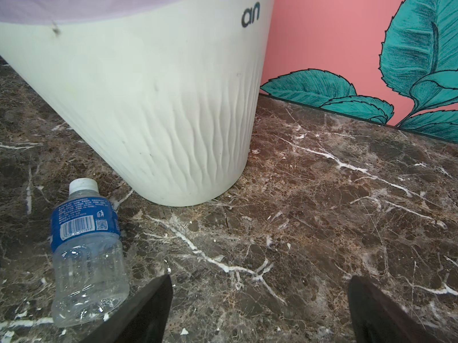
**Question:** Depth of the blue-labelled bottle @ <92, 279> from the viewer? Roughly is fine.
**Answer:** 19 cm

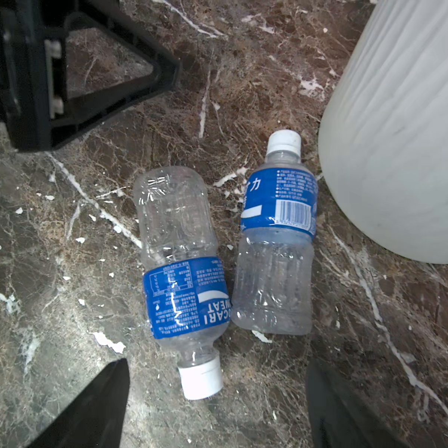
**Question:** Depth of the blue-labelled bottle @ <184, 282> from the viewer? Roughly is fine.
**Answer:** 17 cm

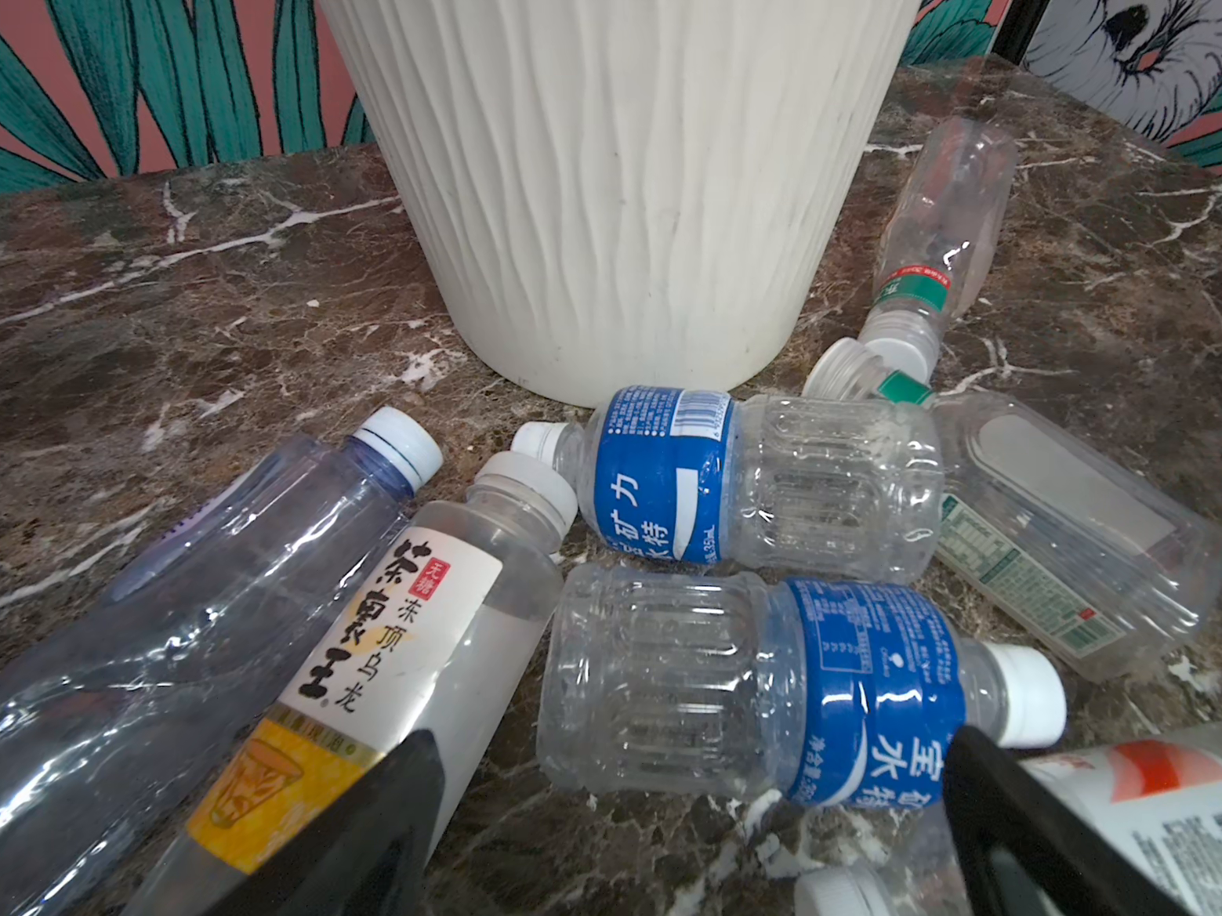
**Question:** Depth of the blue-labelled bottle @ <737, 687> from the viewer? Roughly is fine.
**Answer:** 15 cm

